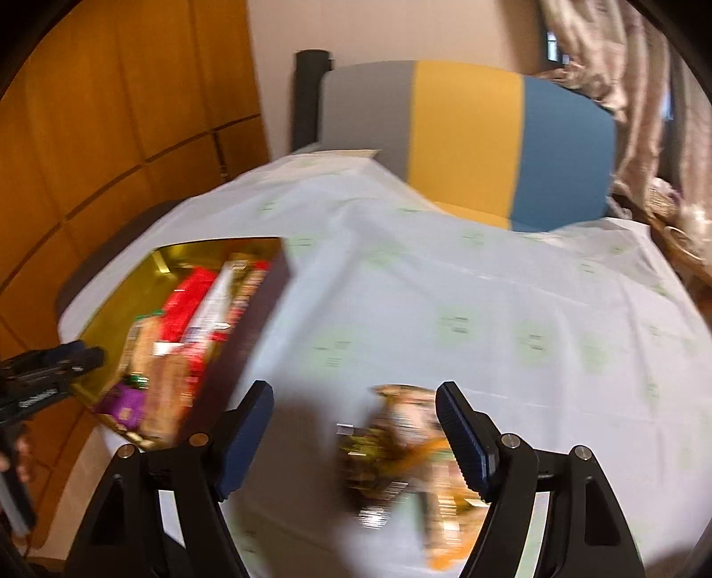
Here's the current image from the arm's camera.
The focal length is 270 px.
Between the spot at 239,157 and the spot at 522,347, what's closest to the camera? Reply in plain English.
Weighing the spot at 239,157 against the spot at 522,347 for camera distance, the nearer is the spot at 522,347.

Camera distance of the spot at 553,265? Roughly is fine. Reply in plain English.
The distance between the camera and the spot at 553,265 comes out to 33 centimeters.

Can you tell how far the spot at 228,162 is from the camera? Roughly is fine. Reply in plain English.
Looking through the camera, the spot at 228,162 is about 109 centimeters away.

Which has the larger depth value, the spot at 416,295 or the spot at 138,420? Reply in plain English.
In this photo, of the spot at 416,295 and the spot at 138,420, the more distant one is the spot at 416,295.

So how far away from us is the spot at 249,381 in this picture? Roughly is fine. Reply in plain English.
From the lens, the spot at 249,381 is about 24 centimeters away.

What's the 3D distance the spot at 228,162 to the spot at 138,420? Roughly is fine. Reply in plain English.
The segment joining the spot at 228,162 and the spot at 138,420 has a length of 128 centimeters.

